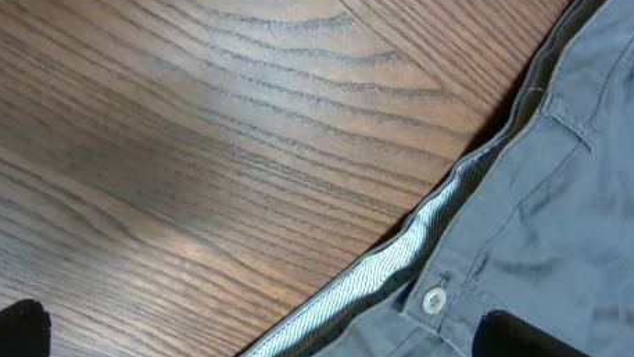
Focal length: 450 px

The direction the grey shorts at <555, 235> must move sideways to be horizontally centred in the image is left.
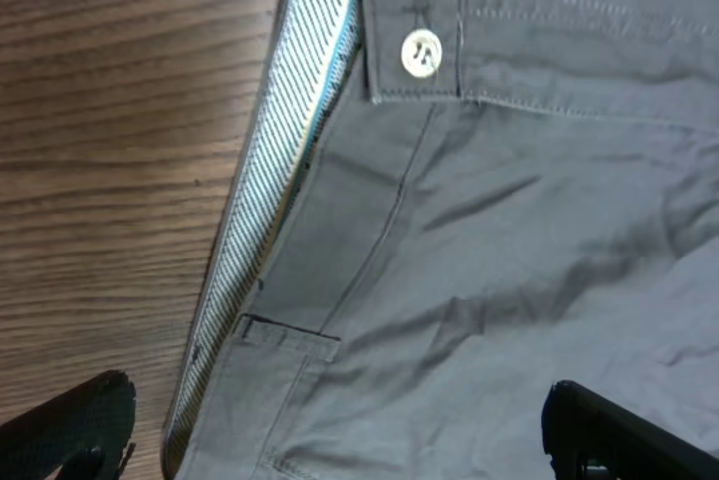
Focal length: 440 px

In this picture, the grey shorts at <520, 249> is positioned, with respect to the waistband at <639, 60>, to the left.
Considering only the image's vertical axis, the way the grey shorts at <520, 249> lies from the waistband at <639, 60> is down.
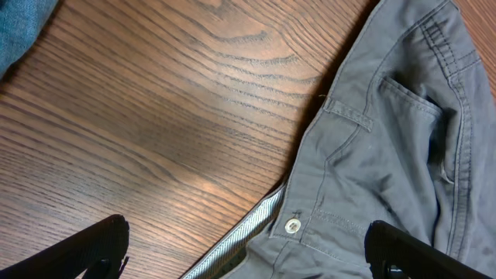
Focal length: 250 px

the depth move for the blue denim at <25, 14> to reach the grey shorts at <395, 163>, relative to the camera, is farther
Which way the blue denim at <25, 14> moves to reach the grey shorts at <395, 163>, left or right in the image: right.
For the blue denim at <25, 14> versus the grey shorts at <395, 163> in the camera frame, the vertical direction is up.
